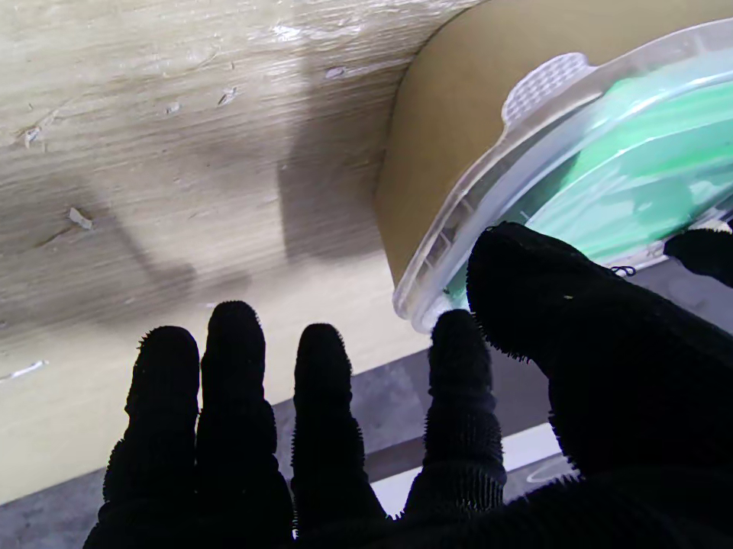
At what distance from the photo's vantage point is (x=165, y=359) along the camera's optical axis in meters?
0.107

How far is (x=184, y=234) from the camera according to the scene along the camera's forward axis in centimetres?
14.2

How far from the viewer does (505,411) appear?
392mm

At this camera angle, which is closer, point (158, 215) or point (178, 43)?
point (178, 43)

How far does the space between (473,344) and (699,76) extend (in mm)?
83

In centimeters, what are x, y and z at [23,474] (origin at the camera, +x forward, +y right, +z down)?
(30.4, -26.1, 15.3)

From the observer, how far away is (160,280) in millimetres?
160

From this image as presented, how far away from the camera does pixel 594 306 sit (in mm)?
68

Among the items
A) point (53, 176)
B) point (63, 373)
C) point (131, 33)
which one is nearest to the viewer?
point (131, 33)

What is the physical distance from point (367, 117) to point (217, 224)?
0.063m

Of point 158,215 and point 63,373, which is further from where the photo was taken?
point 63,373

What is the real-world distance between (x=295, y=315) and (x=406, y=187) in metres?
0.134

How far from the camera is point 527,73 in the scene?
95mm

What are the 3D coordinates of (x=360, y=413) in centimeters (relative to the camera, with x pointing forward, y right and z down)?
(40.0, -0.7, 13.4)

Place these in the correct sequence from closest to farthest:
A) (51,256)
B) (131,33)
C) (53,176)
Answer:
(131,33), (53,176), (51,256)

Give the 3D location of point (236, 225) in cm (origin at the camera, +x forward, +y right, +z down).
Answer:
(14.9, -4.7, -1.8)

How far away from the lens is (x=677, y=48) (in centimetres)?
9.2

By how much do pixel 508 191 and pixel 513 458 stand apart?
1.121 ft

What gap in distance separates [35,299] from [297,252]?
9.6 centimetres

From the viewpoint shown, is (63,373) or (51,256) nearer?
(51,256)

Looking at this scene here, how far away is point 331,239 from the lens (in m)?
0.182

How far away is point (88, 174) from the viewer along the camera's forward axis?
0.352 ft

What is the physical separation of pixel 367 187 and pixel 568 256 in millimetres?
93
